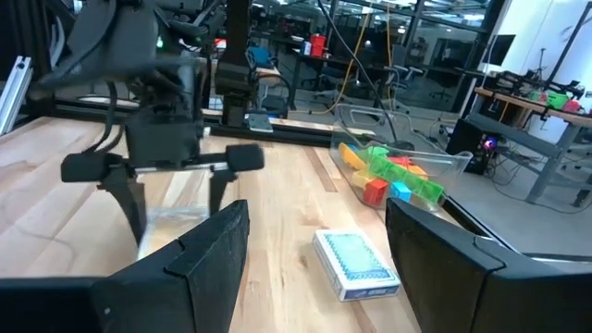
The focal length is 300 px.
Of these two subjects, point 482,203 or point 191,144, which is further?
point 482,203

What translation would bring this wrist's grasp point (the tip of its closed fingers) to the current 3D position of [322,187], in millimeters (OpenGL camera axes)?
(37, -23, -402)

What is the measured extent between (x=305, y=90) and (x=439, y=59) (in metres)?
2.27

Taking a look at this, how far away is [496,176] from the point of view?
314.8cm

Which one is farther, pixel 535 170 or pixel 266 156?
pixel 535 170

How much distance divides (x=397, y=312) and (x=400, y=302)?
14 millimetres

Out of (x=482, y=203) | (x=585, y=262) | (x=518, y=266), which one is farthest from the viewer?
(x=482, y=203)

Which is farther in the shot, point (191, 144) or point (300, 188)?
point (300, 188)

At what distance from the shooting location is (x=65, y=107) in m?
0.58

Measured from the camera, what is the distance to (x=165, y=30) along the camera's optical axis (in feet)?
0.86

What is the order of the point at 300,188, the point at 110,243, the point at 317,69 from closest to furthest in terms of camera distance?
the point at 110,243 → the point at 300,188 → the point at 317,69

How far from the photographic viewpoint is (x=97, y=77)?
0.22 m

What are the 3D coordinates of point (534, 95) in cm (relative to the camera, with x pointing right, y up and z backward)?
(240.7, 67.5, -298.2)

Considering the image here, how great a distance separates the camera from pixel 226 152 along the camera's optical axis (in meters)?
0.31

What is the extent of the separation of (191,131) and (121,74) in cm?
6.7

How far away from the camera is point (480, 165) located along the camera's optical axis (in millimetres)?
3114

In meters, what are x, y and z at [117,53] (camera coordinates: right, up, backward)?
(-0.131, 0.081, -0.219)

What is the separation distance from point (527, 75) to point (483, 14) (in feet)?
5.63

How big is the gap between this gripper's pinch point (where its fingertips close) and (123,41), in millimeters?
207

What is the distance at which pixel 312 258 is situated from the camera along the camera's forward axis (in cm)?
35.0

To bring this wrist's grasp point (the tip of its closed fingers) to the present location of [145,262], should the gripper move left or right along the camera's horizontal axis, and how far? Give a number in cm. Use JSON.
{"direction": "left", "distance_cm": 4.2}

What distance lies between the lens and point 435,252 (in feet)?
0.27

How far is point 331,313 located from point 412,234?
0.751ft

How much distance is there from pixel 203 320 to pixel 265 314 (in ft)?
0.76

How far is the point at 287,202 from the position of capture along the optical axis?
45.0cm

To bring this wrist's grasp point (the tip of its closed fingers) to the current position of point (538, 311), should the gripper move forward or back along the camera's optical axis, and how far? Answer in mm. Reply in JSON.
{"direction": "back", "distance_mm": 57}

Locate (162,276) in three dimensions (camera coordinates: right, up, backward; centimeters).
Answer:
(-2.5, -2.1, -5.7)
